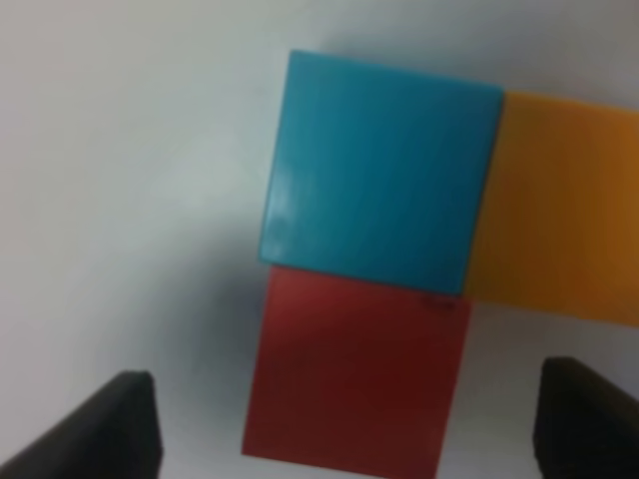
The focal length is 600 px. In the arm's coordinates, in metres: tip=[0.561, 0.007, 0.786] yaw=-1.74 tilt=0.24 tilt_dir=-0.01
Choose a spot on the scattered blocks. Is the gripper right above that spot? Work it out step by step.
Scattered blocks: at (384, 290)
Going straight down, the gripper lands at: (340, 392)
Gap right in the image ~ 0.008 m
Gap up in the image ~ 0.022 m
Image right, in the arm's axes = (cos(yaw), sin(yaw)) = (cos(-1.74), sin(-1.74)) = (-0.168, -0.986)
Image up, in the arm's axes = (-sin(yaw), cos(yaw)) = (0.986, -0.168)
Move = gap right * image right + gap up * image up = 0.008 * (-0.168, -0.986) + 0.022 * (0.986, -0.168) = (0.020, -0.012) m
Target = tip + move = (0.561, 0.007) + (0.020, -0.012) = (0.581, -0.005) m
Distance to move = sqrt(0.020**2 + (-0.012)**2) = 0.023 m
Lined up (within 0.02 m)? 0.023 >= 0.02, so no
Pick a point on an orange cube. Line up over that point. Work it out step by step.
Orange cube: at (569, 210)
Going straight down, the gripper lands at: (340, 392)
Gap right in the image ~ 0.045 m
Gap up in the image ~ 0.037 m
Image right, in the arm's axes = (cos(yaw), sin(yaw)) = (cos(-1.74), sin(-1.74)) = (-0.168, -0.986)
Image up, in the arm's axes = (-sin(yaw), cos(yaw)) = (0.986, -0.168)
Move = gap right * image right + gap up * image up = 0.045 * (-0.168, -0.986) + 0.037 * (0.986, -0.168) = (0.029, -0.051) m
Target = tip + move = (0.561, 0.007) + (0.029, -0.051) = (0.590, -0.044) m
Distance to move = sqrt(0.029**2 + (-0.051)**2) = 0.059 m
Lined up already (within 0.02 m)? 0.059 >= 0.02, so no
